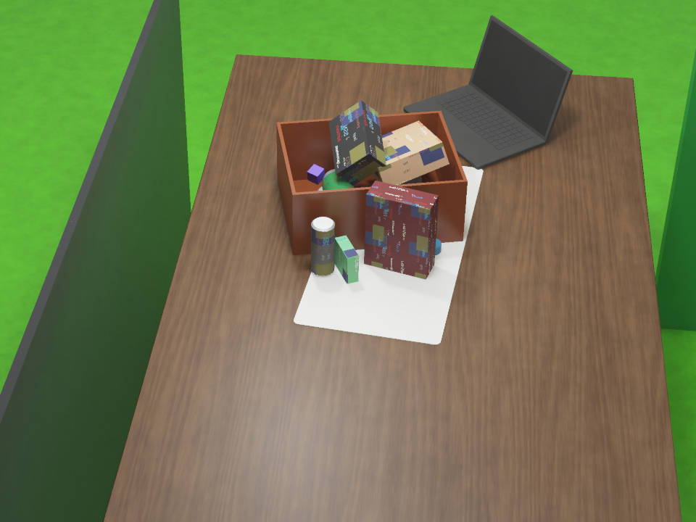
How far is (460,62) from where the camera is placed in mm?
5922

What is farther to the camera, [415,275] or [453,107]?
[453,107]

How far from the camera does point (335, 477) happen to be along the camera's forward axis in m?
3.011

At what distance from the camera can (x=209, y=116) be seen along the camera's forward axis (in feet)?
18.352

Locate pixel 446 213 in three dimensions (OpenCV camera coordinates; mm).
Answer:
(226, -109, 3556)

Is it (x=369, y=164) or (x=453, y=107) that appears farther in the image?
(x=453, y=107)

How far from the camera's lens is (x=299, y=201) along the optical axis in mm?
3471

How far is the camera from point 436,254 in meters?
3.568

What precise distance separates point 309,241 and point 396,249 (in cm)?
21.0

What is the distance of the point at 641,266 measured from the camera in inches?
139.90

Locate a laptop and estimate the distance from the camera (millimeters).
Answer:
(502,98), 4042 millimeters

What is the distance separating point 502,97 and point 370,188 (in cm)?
75.2

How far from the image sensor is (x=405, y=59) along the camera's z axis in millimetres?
5932

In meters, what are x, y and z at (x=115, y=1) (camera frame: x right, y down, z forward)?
(-0.939, -1.050, 6.259)

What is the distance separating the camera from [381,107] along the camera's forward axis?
4070mm

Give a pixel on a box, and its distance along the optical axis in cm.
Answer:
(346, 259), 344.0 cm

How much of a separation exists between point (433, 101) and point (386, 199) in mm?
735

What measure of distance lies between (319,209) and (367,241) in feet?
0.430

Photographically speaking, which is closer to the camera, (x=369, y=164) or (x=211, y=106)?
(x=369, y=164)
